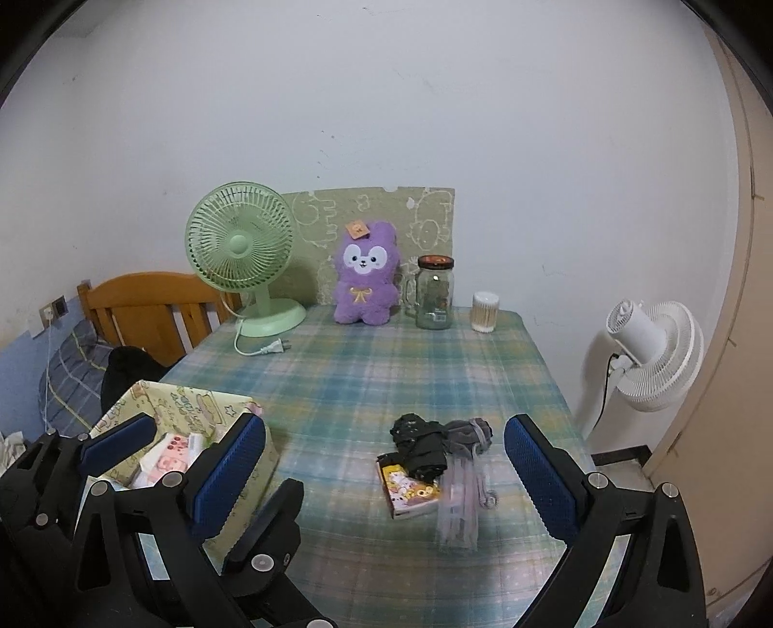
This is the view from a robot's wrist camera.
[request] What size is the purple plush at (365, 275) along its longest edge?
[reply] About 21.9 centimeters
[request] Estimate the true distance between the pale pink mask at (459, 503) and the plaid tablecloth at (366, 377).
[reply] About 26.1 centimeters
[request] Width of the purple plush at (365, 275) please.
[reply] About 13.7 centimeters
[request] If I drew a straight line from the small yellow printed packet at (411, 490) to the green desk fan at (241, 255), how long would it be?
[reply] About 45.5 centimeters
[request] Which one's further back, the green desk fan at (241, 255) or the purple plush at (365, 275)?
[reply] The purple plush
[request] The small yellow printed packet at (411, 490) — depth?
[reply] About 26.3 centimeters
